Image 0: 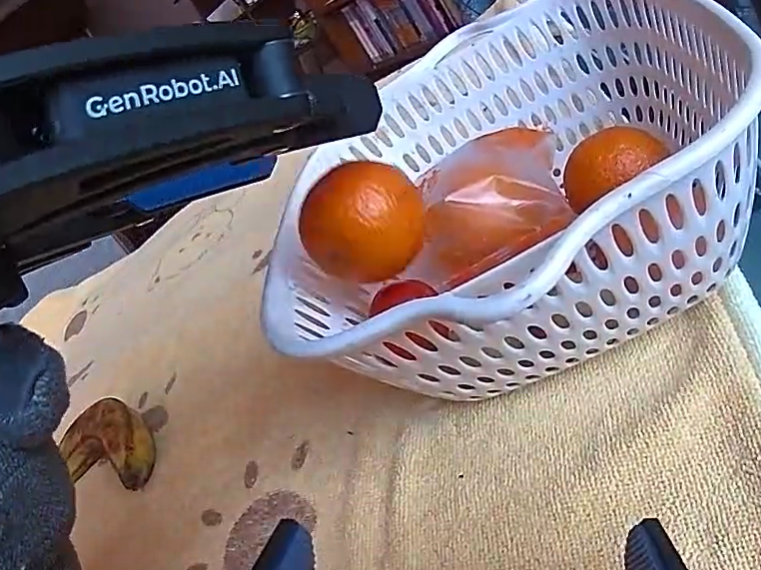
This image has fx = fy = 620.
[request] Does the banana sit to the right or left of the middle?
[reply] Left
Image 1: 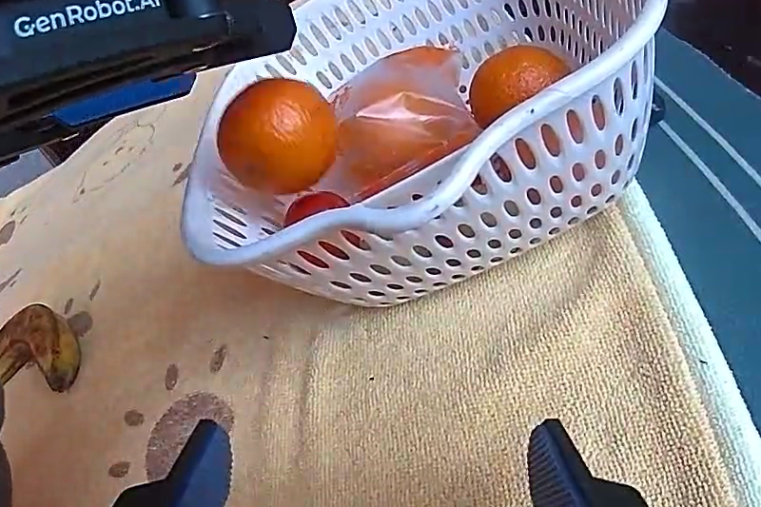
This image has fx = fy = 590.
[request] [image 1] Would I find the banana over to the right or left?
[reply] Left
